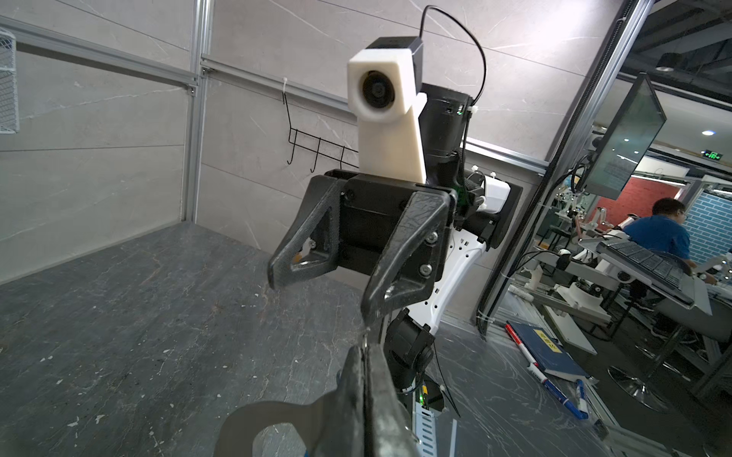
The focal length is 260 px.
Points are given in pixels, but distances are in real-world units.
the spot at pixel (593, 109) ↔ the spot at pixel (142, 344) distance - 1027 mm.
the spot at pixel (205, 218) ↔ the spot at pixel (162, 406) distance - 641 mm.
the spot at pixel (231, 259) ↔ the spot at pixel (398, 320) distance - 520 mm.
the spot at pixel (593, 109) camera distance - 587 mm.
